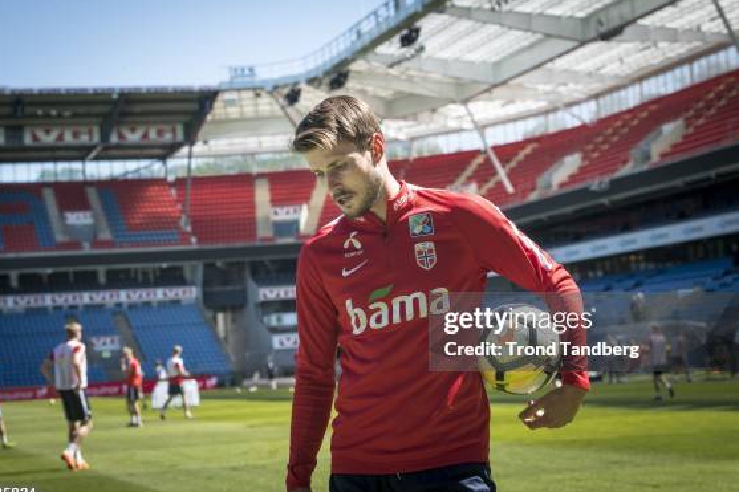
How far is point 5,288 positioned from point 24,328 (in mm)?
5044

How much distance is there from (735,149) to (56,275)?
44.4m

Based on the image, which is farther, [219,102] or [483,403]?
[219,102]

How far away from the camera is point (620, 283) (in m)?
50.2

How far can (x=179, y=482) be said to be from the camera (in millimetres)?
14865

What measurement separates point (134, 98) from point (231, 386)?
17256 mm

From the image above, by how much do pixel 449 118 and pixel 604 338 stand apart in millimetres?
59532

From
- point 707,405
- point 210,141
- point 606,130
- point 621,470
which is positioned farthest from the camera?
point 210,141

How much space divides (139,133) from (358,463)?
61449 millimetres

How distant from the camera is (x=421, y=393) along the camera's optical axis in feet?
13.1

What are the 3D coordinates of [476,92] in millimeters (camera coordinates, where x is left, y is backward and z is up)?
(-5287, -54727, 7572)

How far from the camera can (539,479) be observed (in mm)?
12755

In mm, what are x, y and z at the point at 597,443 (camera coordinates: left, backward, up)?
(-3297, -16117, -2857)

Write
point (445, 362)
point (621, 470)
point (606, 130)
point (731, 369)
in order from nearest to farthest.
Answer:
point (445, 362)
point (731, 369)
point (621, 470)
point (606, 130)

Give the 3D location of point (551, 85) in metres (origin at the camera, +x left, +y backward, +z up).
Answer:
(-9.21, -56.43, 8.14)

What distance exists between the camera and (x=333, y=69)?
53.1m

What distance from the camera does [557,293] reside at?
12.7 ft

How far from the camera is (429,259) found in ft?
13.4

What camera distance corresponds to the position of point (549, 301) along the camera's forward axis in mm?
3884

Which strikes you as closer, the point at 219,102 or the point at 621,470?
the point at 621,470

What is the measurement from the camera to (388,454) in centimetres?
397

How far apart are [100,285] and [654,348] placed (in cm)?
6671
